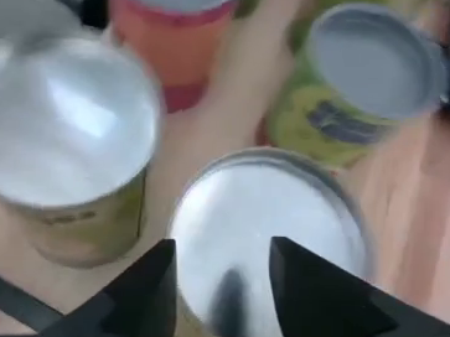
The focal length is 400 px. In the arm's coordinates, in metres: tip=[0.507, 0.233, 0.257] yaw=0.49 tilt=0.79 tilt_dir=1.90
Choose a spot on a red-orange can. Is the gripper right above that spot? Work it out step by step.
Red-orange can: at (172, 15)
Going straight down, the gripper lands at: (154, 330)
Offset right in the picture ≈ -0.007 m (as if seen from straight overhead; perspective puts the point's pixel right of the landing spot)
Offset up in the picture ≈ 0.165 m
Picture right, in the arm's axes = (cos(yaw), sin(yaw)) = (cos(0.49), sin(0.49)) = (0.882, 0.471)
Picture up, in the arm's axes = (-sin(yaw), cos(yaw)) = (-0.471, 0.882)
Move = offset right × picture right + offset up × picture up = -0.007 × (0.882, 0.471) + 0.165 × (-0.471, 0.882) = (-0.084, 0.142) m
Target = tip + move = (0.507, 0.233) + (-0.084, 0.142) = (0.423, 0.375) m
Distance to move = √((-0.084)² + 0.142²) = 0.165 m
Lined up (within 0.02 m)? 0.165 ≥ 0.02, so no
